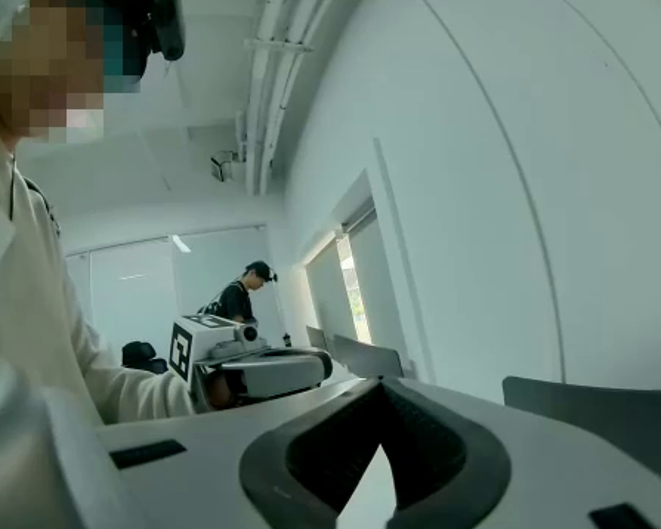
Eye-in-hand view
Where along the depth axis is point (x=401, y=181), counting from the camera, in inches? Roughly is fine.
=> 30 in.
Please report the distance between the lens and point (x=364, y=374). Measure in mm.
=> 1067 mm.
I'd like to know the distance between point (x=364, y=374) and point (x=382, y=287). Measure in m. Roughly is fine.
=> 0.53 m.
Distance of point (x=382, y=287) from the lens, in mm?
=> 1338 mm.
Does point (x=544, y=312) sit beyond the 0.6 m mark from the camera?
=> No.
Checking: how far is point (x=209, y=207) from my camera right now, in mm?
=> 2799 mm.
